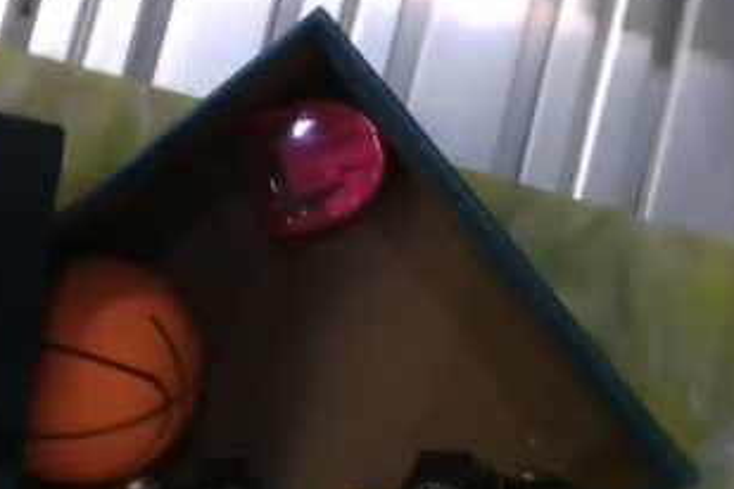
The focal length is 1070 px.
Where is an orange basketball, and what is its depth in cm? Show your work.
Location: (119, 369)
Edges: (99, 483), (138, 266)
Span in pixels = sqrt((138 - 99)**2 + (483 - 266)**2) = 220 px
True span ~ 5.6 cm
Distance = focal length * true span / span in pixels = 1070 * 5.6 / 220 = 27.2 cm
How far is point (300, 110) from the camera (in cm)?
31.1
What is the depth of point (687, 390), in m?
0.33
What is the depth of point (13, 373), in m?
0.24
